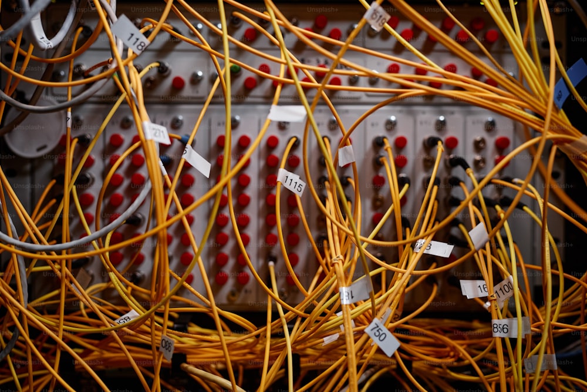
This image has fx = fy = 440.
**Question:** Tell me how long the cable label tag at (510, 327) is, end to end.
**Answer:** Somewhere around 2.4cm.

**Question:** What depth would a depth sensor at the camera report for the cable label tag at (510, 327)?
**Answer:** Roughly 28.5cm from the viewpoint.

